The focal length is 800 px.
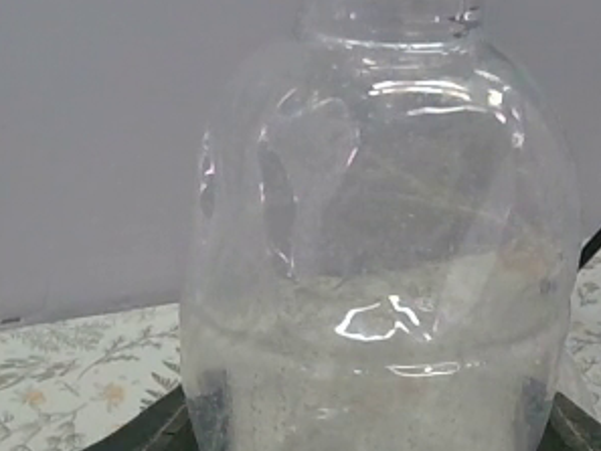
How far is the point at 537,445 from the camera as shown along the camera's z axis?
12.1cm

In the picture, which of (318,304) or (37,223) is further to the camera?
(37,223)

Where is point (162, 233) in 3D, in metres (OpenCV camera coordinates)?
(-0.120, 0.009, 0.719)

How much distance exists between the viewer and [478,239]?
0.093m

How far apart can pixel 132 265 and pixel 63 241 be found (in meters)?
0.063

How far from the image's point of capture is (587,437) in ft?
0.346

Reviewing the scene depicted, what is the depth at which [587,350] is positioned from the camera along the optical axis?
0.693m

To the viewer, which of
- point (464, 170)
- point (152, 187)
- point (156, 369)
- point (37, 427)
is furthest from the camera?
point (152, 187)

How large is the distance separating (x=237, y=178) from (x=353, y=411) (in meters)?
0.032

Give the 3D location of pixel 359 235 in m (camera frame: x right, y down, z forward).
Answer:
(0.007, 0.001, 0.093)

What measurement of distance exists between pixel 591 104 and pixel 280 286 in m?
0.812

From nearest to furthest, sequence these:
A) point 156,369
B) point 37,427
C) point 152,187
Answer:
point 37,427, point 156,369, point 152,187

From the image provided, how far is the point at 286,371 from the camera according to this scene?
0.096 meters

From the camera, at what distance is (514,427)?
0.336ft

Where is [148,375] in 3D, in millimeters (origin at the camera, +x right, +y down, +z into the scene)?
(-120, 120, 642)

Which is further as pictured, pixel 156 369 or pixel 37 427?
pixel 156 369

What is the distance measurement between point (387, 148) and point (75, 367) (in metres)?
0.600

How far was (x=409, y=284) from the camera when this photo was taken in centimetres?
9.3

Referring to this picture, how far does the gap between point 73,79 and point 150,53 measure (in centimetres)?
6.1

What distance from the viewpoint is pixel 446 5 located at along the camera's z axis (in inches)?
3.72

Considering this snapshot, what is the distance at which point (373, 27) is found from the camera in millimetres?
97

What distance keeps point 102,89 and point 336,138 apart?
22.88 inches

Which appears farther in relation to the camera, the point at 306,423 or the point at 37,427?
the point at 37,427
